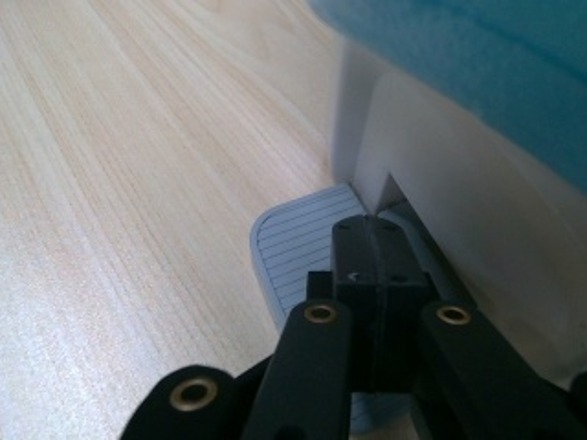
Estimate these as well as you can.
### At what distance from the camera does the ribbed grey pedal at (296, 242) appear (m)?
Approximately 0.103 m

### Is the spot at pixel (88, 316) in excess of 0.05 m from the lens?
Yep

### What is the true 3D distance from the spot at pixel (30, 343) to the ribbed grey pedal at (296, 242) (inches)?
Approximately 3.0 in

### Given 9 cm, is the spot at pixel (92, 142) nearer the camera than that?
Nope

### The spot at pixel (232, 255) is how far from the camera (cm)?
Approximately 12.7 cm

